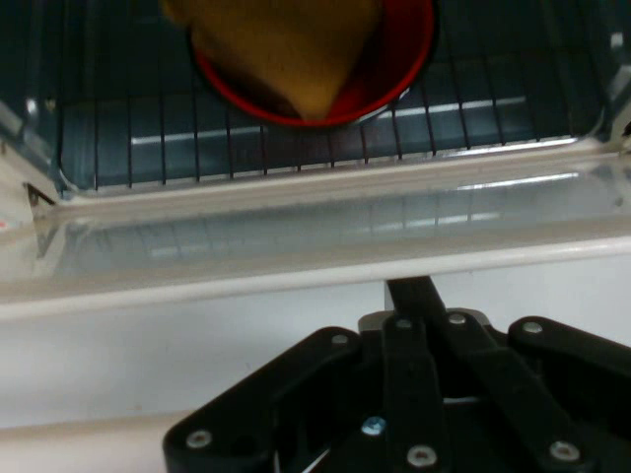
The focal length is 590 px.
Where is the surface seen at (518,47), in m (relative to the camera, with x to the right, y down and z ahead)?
(0.148, -0.138, 0.440)

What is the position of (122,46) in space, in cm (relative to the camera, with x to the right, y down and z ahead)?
(-14.9, -14.6, 46.3)

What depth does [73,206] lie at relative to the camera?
42.4 cm

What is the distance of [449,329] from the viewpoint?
143 millimetres

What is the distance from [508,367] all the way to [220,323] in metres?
0.327

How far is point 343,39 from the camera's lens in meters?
0.383

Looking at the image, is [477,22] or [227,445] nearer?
[227,445]

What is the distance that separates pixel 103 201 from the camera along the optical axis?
1.391ft

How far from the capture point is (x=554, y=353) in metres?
0.136

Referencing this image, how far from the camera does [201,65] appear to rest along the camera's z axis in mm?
380

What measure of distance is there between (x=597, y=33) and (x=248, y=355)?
325mm

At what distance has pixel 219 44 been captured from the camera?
1.235ft

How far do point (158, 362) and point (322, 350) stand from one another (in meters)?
0.318

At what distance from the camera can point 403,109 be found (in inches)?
16.87

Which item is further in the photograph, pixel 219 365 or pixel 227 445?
pixel 219 365

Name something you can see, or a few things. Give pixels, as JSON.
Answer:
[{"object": "rack", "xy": [295, 137]}]
